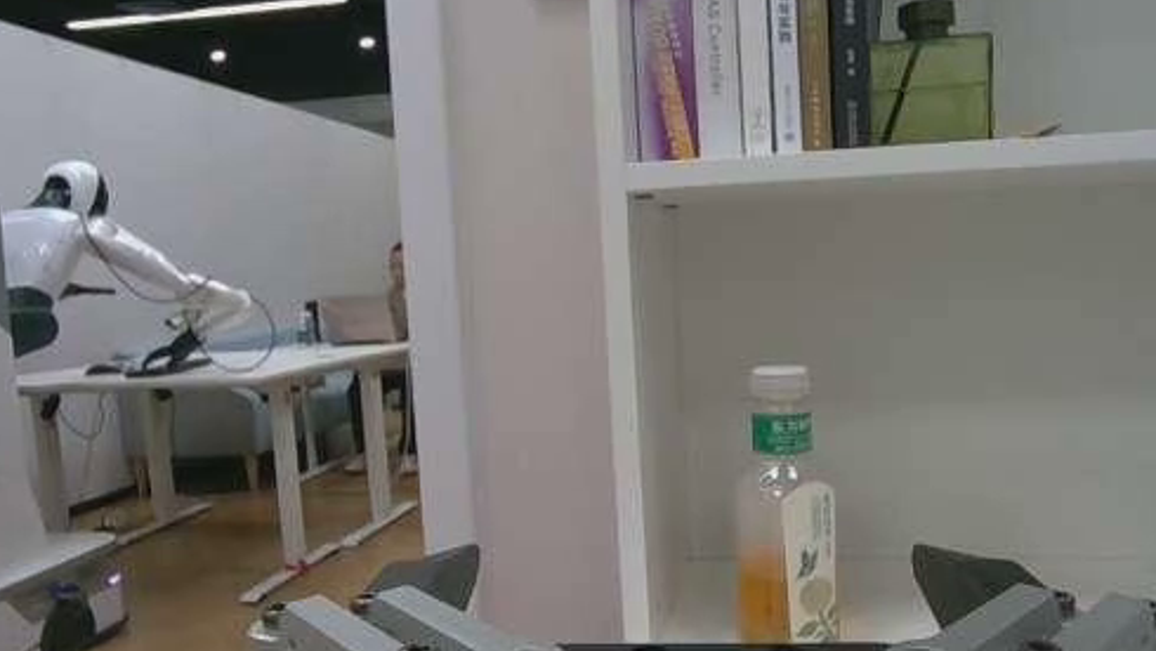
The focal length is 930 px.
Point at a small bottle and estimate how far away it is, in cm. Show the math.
Location: (784, 508)
Opposite edges: (736, 505), (833, 503)
Apparent size = sqrt((833 - 736)**2 + (505 - 503)**2) = 97 px
Actual size ~ 6.6 cm
Distance from the camera = focal length * actual size / apparent size = 930 * 6.6 / 97 = 63.3 cm
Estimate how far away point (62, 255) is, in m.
2.63
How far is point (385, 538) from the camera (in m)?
3.63
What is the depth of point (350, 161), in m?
6.27
